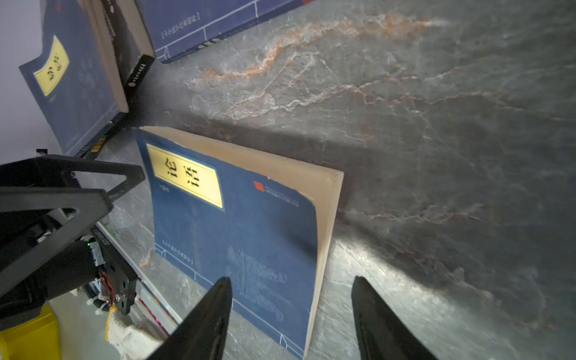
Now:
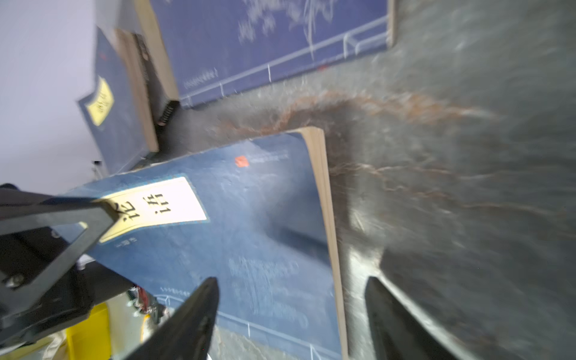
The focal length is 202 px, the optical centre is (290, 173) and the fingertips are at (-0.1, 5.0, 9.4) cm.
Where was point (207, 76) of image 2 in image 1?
[187, 21]
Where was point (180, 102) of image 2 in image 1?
[155, 55]
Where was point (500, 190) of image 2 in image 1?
[456, 84]
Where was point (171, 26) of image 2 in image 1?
out of view
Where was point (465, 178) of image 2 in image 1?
[429, 79]
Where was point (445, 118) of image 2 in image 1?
[413, 31]
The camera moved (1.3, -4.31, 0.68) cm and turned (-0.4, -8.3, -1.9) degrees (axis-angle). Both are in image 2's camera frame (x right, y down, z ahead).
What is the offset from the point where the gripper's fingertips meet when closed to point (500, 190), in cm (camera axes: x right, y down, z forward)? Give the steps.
In image 1: (456, 84)
Lens distortion: small
Without the rotation = (456, 84) rotated by (0.4, 8.3, 1.9) degrees = (516, 76)
Parallax in y = 76 - 190 = -114 px
Pixels from centre = 76 - 173 = -97 px
Depth = (focal length × move down - pixels from centre × move ahead) / parallax = (202 × (-4.31) - (-97) × 0.68) / (-114) = (-870.62 - (-65.96)) / (-114) = -804.66 / (-114) = 7.1 cm
Right of the camera = (x - centre x) × depth / focal length = (500 - 290) × 7.1 / 202 = 7.4 cm
Down from the camera = (y - centre y) × depth / focal length = (190 - 173) × 7.1 / 202 = 0.6 cm
Offset = (right, down, depth) - fingertips = (7.4, 0.6, 7.1) - (-0.1, 5.0, 9.4) = (7.5, -4.4, -2.3) cm
Would closing now pinch that exact spot? no
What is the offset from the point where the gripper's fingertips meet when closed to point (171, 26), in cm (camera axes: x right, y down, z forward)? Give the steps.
In image 1: out of view, so can't triangulate
Depth ≈ 17.2 cm
Right of the camera ≈ -10.2 cm
Down from the camera ≈ -11.7 cm
Offset = (right, down, depth) - fingertips = (-10.2, -11.7, 17.2) - (-0.1, 5.0, 9.4) = (-10.1, -16.7, 7.8) cm
Would closing now pinch that exact spot? no
